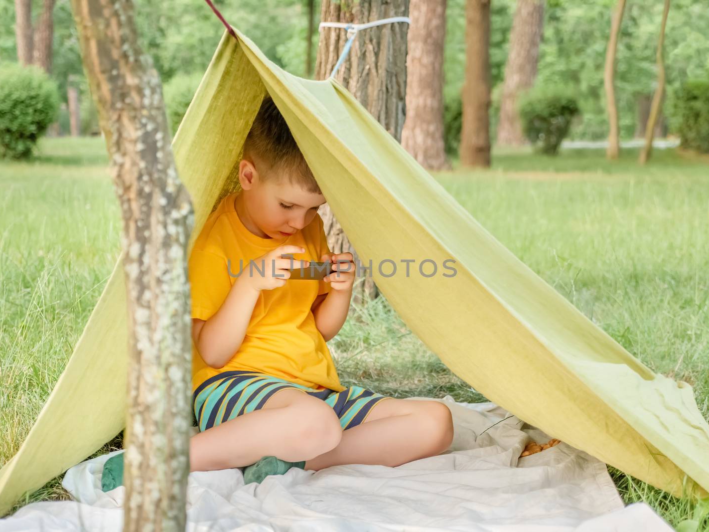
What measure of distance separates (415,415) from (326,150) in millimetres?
782

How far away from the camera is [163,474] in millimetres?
1299

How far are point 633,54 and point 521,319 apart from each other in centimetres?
2298

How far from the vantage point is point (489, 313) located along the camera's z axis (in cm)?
201

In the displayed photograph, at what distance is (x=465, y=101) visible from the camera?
11215 millimetres

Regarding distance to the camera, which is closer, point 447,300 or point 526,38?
point 447,300

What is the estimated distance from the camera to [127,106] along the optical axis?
1242mm

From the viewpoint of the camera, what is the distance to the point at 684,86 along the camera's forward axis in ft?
45.6

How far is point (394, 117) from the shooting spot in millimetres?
3660

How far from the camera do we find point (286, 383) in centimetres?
225

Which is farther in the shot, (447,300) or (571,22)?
(571,22)

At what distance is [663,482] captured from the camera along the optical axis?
1.97m

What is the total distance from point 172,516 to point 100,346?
80 centimetres

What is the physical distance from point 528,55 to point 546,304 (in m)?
16.0

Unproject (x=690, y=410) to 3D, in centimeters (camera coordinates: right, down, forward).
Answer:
(94, 40, 233)

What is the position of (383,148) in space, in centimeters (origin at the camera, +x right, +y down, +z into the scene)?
(8, -32, 228)

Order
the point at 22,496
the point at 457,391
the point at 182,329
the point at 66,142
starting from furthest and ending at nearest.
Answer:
the point at 66,142 > the point at 457,391 > the point at 22,496 > the point at 182,329

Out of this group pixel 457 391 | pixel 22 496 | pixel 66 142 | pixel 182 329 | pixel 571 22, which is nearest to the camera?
pixel 182 329

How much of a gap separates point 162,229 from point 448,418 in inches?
50.7

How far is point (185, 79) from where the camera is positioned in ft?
47.1

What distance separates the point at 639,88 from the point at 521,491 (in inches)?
955

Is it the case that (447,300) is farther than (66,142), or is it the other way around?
(66,142)

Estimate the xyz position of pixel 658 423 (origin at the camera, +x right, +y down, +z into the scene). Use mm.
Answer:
(731, 379, 2001)
